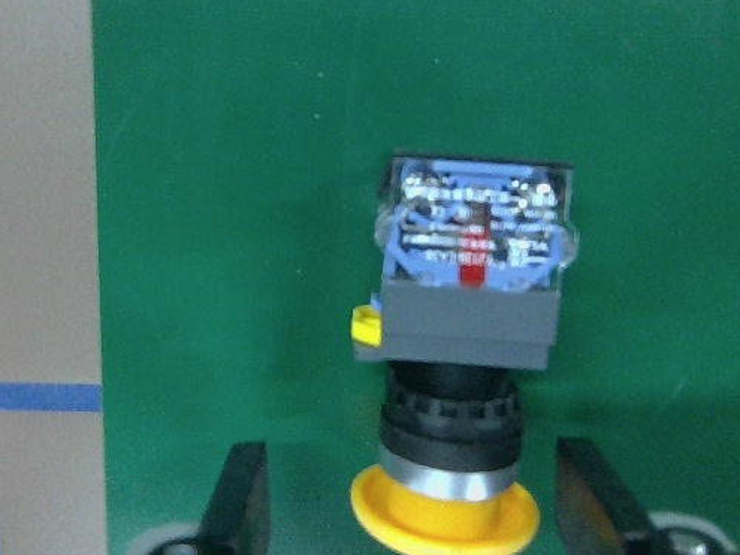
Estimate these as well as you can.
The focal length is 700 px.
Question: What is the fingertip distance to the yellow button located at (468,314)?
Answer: Around 4.8 cm

